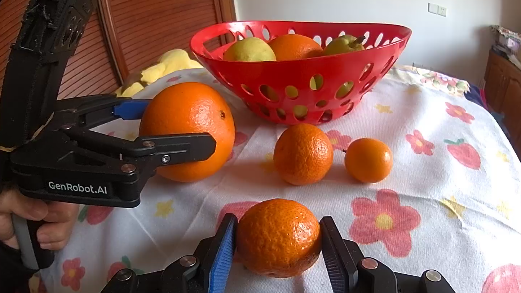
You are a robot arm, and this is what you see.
Suppose you stand behind the camera facing the same way. Which shoulder, left or right, is the yellow plush toy closer to?
Answer:
left
From the camera's view, which side of the yellow plush toy should you push, left or right, to slide it toward the large orange at column 278, row 242?
Answer:
left
Were both items moved onto the same ray from the camera without changing their distances, which would be the occluded one, the yellow plush toy or the large orange at column 278, row 242?
Answer:
the yellow plush toy
